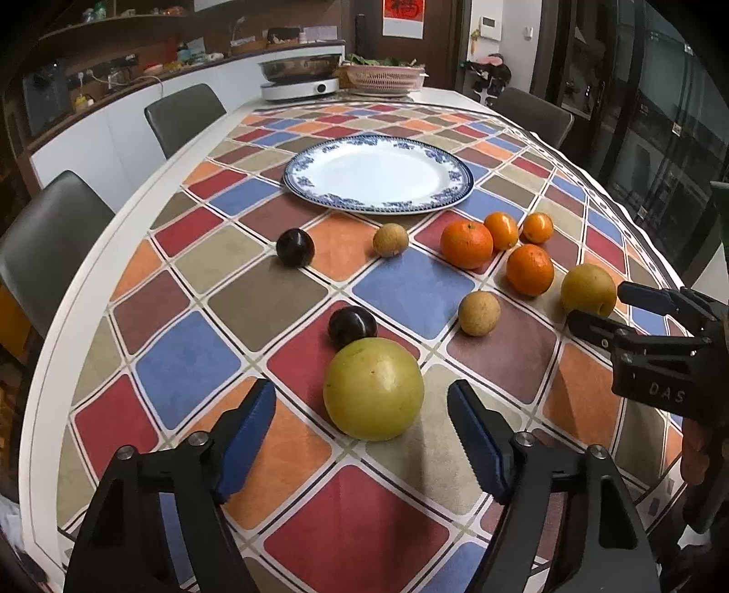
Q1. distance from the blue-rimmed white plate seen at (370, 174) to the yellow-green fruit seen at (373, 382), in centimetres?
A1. The distance is about 26.5 centimetres.

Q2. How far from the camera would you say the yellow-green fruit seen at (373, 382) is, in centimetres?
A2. 11.1 centimetres or so.

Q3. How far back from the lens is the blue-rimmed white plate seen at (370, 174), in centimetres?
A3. Approximately 29.8 centimetres.

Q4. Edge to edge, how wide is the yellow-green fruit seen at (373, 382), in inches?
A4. Looks like 1.8 inches.

